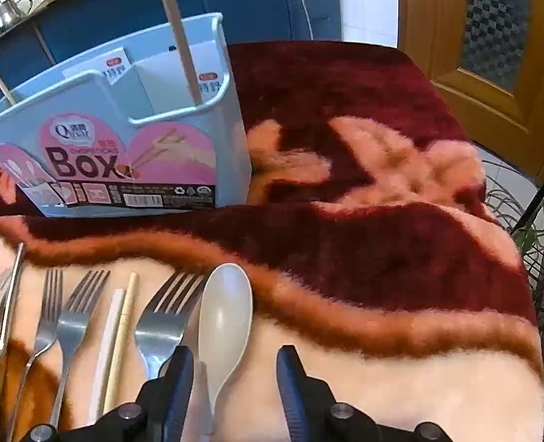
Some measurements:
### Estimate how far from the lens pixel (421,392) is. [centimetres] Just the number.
10.9

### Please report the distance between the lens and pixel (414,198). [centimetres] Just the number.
19.7

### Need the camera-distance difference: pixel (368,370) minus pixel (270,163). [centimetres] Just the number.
-10.4

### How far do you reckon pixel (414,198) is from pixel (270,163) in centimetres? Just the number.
10.6

